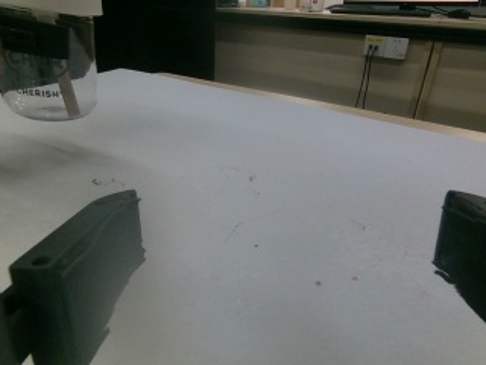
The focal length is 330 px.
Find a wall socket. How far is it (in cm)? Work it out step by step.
Position in the image: (391, 47)
Endpoints: (365, 45), (406, 49)
Size in pixels = sqrt((406 - 365)**2 + (49 - 45)**2) = 41 px
Physical size ~ 16.0 cm
Distance = focal length * physical size / size in pixels = 330 * 16.0 / 41 = 128.8 cm
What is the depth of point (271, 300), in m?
0.175
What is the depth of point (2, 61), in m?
0.244
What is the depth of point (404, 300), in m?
0.176
